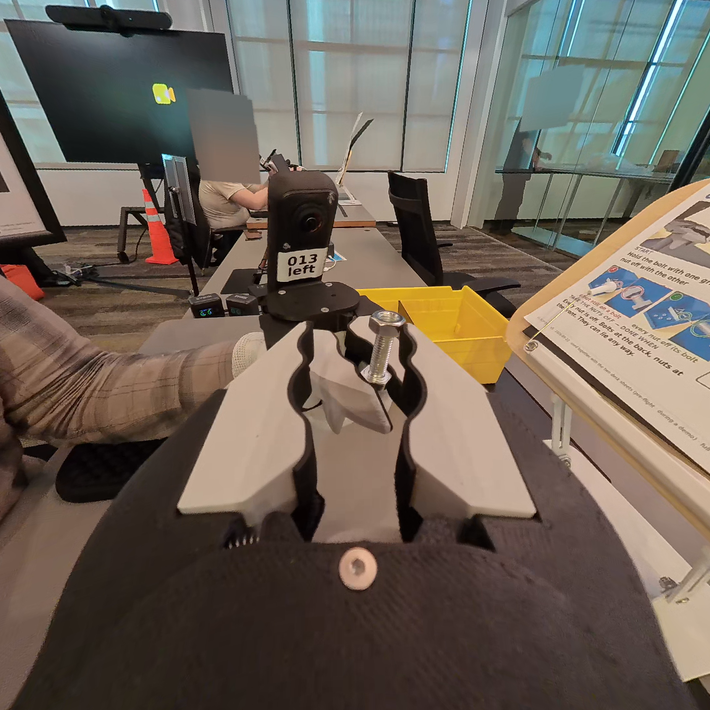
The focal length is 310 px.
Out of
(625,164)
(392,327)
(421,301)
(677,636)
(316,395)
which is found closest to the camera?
(392,327)

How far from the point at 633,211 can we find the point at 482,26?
3.082 metres

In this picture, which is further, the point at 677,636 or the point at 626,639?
the point at 677,636

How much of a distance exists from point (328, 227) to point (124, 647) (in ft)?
0.732

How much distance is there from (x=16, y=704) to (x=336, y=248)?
1521mm

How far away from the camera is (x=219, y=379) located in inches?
12.49

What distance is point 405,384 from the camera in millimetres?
109

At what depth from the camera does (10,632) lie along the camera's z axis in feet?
0.830

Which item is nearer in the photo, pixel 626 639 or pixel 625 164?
pixel 626 639

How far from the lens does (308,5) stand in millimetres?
3729

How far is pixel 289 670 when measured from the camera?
1.55 inches

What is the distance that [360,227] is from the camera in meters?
1.852

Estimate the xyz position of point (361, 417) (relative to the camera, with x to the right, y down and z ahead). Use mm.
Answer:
(3, 33, 162)

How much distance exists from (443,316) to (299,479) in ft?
2.086

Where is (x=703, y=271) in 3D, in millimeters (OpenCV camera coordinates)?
(278, -67, 245)

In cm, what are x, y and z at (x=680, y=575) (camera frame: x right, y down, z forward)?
(30.6, 20.8, 28.7)

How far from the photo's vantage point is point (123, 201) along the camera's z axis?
441.0 centimetres

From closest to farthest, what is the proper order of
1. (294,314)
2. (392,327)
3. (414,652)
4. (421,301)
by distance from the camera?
(414,652)
(392,327)
(294,314)
(421,301)

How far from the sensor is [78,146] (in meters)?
2.972

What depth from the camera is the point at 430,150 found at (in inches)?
185.59

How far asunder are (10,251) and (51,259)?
98.2 cm

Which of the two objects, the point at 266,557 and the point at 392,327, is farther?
the point at 392,327

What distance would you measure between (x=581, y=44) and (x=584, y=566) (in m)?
6.271
